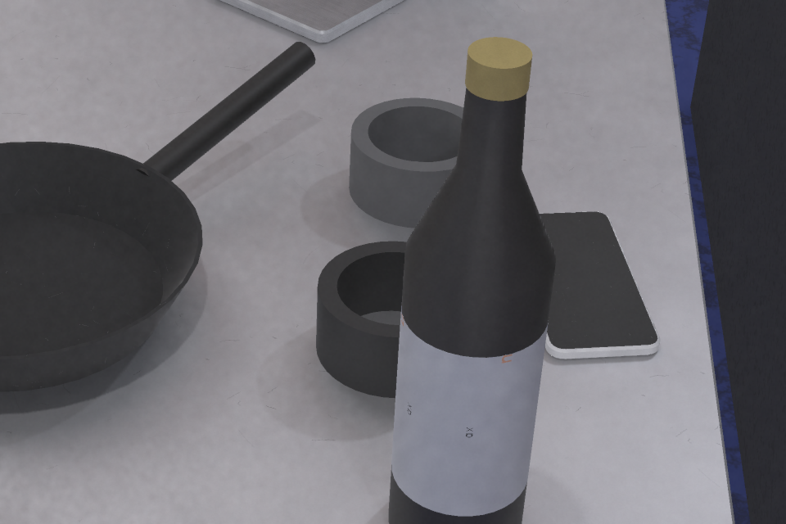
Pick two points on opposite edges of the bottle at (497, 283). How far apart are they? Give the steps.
Physical size ≈ 7.4 cm
Edge pixels: (404, 277), (551, 287)
Size in the image = √((551 − 404)² + (287 − 277)²) = 147 px
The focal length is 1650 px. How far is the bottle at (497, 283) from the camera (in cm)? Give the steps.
Distance = focal length × physical size ÷ size in the image = 1650 × 7.4 ÷ 147 = 83.1 cm
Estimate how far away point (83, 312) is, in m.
1.071
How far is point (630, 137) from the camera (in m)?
1.286
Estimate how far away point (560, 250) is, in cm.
114.6
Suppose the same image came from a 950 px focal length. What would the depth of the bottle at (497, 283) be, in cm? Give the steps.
Distance = focal length × physical size ÷ size in the image = 950 × 7.4 ÷ 147 = 47.8 cm
